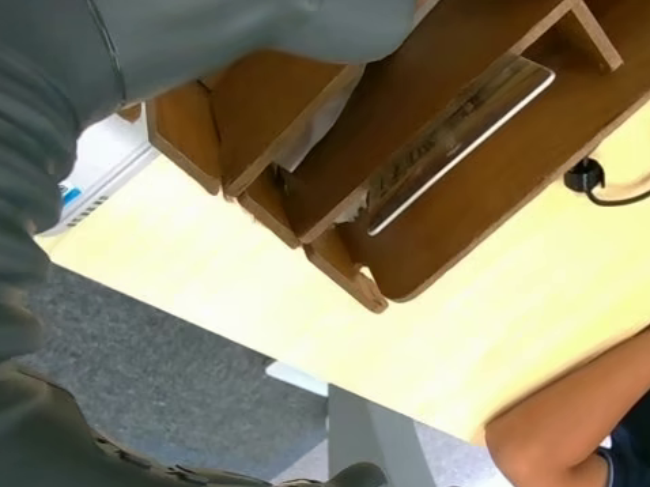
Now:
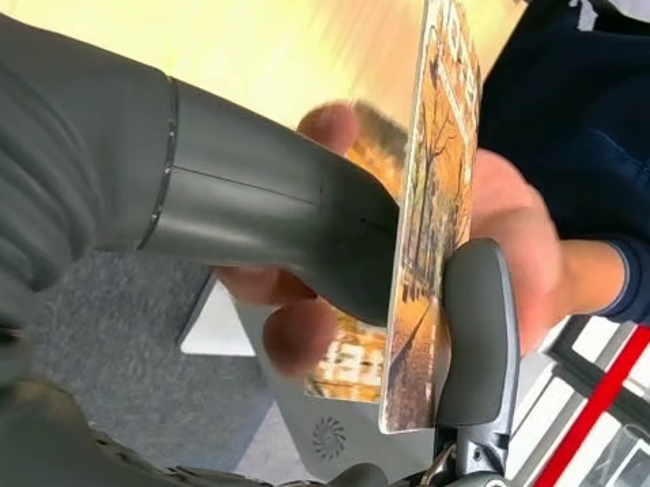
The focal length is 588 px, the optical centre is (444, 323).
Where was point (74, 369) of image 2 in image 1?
[169, 355]
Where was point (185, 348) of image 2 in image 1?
[269, 371]
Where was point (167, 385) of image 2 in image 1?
[240, 394]
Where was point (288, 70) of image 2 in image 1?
[481, 295]
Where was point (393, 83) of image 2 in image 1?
[568, 315]
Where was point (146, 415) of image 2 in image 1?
[210, 413]
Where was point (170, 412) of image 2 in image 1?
[231, 418]
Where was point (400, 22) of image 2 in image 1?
[598, 272]
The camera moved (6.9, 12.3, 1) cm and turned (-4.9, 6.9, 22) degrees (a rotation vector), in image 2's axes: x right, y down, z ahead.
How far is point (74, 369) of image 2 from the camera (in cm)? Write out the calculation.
Match in image 1: (169, 355)
Lens distortion: small
Without the rotation = (169, 355) rotated by (4.9, -6.9, -22) degrees = (107, 427)
Parallax in y = 427 - 369 = 58 px
Pixels from centre = 427 - 323 = 104 px
Depth = (focal length * move down - pixels from centre * move ahead) / parallax = (588 * 12.3 - 104 * 1) / 58 = (7232.4 - 104) / 58 = 7128.4 / 58 = 122.9 cm
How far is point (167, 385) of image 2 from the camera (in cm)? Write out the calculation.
Match in image 1: (240, 394)
Lens distortion: small
Without the rotation = (240, 394) rotated by (4.9, -6.9, -22) degrees = (196, 434)
Parallax in y = 434 - 385 = 49 px
Pixels from centre = 434 - 323 = 111 px
Depth = (focal length * move down - pixels from centre * move ahead) / parallax = (588 * 12.3 - 111 * 1) / 49 = (7232.4 - 111) / 49 = 7121.4 / 49 = 145.3 cm
